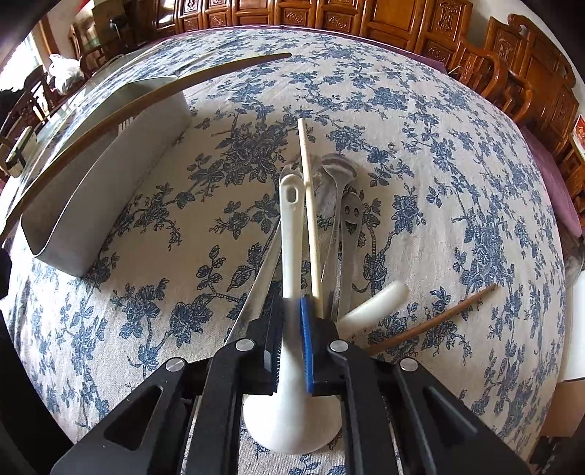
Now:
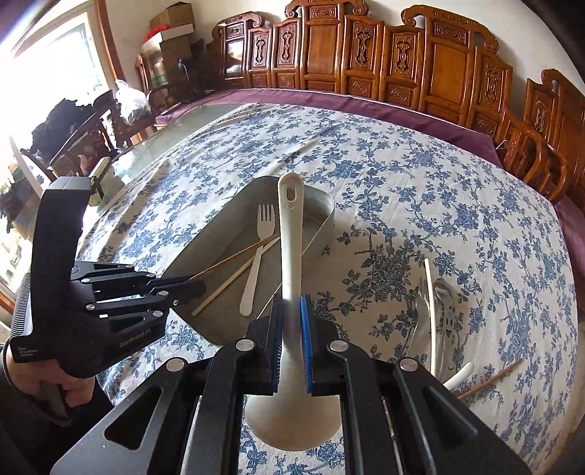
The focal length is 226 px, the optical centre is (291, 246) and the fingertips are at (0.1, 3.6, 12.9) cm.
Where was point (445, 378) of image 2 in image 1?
[348, 305]
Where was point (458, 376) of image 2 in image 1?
[377, 303]
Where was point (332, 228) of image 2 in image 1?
[192, 117]
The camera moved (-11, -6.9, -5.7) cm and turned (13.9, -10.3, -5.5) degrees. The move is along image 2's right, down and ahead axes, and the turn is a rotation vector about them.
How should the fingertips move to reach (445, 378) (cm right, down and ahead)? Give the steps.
In image 1: (348, 305)
Lens distortion: too large to triangulate
Depth by eye ≈ 16.5 cm
Right of the camera ≈ 16.2 cm
Down from the camera ≈ 13.9 cm
From the fingertips = (right, down, depth) - fingertips = (16.2, 13.9, 16.5) - (0.1, 3.6, 12.9) = (16.1, 10.3, 3.6) cm
Would the fingertips close on that exact spot? no
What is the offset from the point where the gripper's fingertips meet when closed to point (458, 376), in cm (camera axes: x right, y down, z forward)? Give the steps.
In image 1: (377, 303)
Lens distortion: too large to triangulate
Depth by eye ≈ 15.3 cm
Right of the camera ≈ 17.0 cm
Down from the camera ≈ 13.2 cm
From the fingertips = (right, down, depth) - fingertips = (17.0, 13.2, 15.3) - (0.1, 3.6, 12.9) = (16.9, 9.6, 2.4) cm
Would the fingertips close on that exact spot? no
